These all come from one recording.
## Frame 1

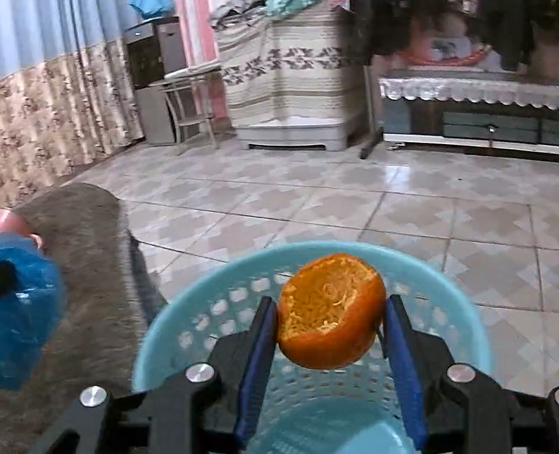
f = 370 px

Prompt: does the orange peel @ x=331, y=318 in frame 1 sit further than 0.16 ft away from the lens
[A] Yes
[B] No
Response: A

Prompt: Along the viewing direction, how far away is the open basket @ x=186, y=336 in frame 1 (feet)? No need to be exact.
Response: 1 ft.

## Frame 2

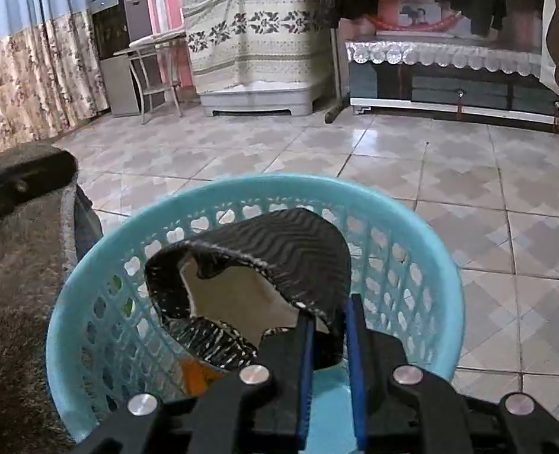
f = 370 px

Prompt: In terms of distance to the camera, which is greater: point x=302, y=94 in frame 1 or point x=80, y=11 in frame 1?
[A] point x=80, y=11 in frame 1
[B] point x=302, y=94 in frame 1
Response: A

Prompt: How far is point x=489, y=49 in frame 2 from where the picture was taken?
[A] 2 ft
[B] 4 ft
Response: B

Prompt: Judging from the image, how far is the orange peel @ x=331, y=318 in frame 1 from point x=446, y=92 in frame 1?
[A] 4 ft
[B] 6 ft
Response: B

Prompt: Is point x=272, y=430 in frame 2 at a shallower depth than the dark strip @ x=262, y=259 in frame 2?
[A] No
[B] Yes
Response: B

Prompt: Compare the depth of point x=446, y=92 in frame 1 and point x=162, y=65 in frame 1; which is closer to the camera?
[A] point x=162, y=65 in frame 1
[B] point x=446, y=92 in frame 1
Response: B

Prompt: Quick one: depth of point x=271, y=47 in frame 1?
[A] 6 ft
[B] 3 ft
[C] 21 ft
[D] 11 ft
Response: A

